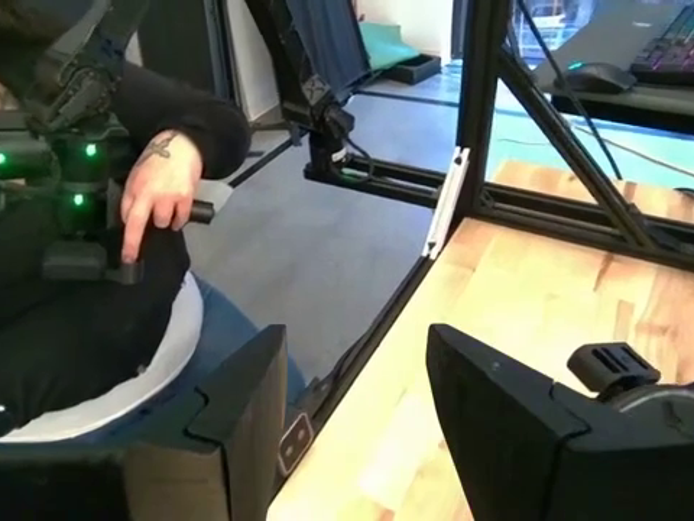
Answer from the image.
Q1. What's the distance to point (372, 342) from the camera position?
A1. That's 20.9 inches.

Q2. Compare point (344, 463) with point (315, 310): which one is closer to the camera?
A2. Going with point (344, 463).

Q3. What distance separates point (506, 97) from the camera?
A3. About 22.9 inches from the camera.

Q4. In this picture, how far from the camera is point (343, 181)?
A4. About 30.8 inches from the camera.

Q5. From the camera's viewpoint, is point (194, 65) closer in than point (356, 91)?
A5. yep

